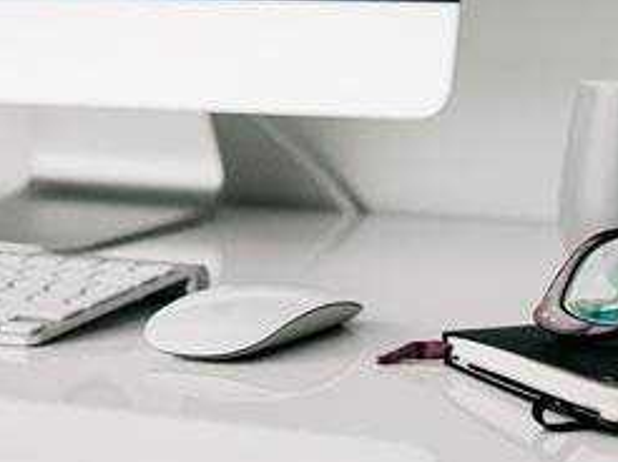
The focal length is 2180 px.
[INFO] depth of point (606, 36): 1303mm
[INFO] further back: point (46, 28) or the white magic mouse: point (46, 28)
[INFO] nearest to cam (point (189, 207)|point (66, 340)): point (66, 340)
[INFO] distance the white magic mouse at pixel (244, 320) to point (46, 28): 299mm
